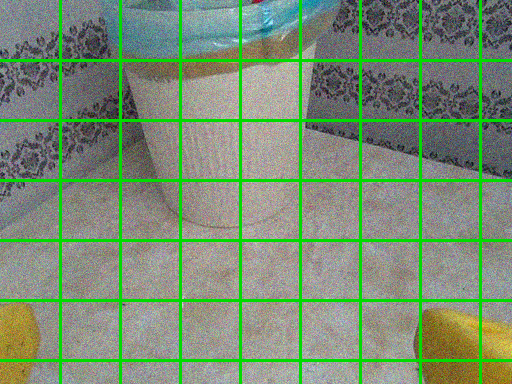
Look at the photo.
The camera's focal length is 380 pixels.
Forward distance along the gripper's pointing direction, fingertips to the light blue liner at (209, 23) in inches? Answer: approximately 12.7 in
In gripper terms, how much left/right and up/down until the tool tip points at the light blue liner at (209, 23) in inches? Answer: 0.6 in left / 2.1 in up
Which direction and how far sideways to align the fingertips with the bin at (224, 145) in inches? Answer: 0.1 in left
